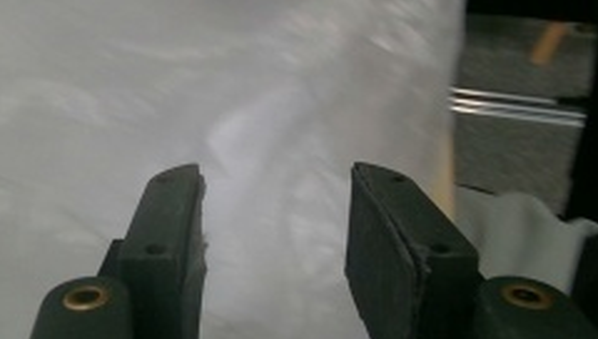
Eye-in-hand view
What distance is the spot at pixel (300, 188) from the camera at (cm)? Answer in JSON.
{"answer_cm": 20.9}
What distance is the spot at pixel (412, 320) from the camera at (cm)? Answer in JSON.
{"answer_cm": 7.6}
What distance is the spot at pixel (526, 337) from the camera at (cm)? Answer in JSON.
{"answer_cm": 6.4}
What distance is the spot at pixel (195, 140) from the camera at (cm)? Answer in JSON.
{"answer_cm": 21.9}
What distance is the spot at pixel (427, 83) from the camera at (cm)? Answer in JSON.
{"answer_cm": 26.7}
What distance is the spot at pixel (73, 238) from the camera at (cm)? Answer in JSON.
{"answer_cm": 18.6}
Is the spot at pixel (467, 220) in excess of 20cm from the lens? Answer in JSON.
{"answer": true}
